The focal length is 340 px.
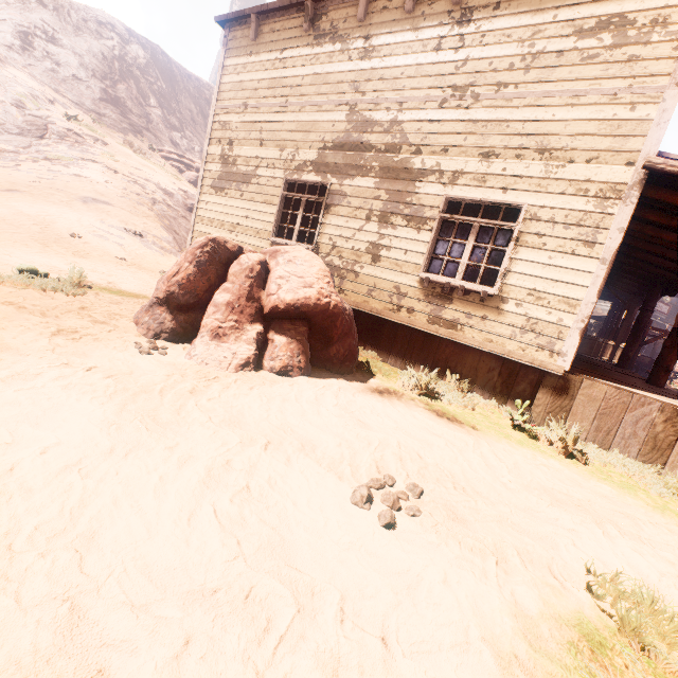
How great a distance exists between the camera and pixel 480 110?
5.86 m

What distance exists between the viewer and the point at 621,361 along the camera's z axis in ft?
33.7

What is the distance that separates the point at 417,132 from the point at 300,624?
289 inches

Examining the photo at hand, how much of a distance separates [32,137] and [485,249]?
88.5 ft

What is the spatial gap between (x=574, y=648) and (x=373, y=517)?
1180mm

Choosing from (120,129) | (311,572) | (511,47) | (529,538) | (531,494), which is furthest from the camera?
(120,129)

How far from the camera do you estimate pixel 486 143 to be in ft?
19.0

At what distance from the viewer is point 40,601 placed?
131 cm

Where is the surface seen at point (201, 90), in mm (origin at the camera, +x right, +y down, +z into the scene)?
(-22536, -40808, 55688)

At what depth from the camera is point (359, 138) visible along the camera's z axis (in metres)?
7.09

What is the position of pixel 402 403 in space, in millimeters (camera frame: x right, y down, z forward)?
(894, 909, 4809)

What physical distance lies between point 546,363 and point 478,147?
3.84m

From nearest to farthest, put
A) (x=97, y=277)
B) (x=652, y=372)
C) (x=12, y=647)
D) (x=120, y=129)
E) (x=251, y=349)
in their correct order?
(x=12, y=647) < (x=251, y=349) < (x=652, y=372) < (x=97, y=277) < (x=120, y=129)

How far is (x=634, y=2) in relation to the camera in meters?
4.77

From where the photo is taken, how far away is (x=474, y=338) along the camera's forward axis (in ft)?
19.3

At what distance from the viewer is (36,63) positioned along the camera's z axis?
30016mm

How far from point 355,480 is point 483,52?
7.18 m

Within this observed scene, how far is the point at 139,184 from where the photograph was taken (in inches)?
790

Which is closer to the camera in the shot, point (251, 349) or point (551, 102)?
point (251, 349)

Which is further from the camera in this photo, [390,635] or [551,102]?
[551,102]

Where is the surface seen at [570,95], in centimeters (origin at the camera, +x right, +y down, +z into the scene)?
(353, -370, 516)

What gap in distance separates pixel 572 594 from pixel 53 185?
2127 centimetres

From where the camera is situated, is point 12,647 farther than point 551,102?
No
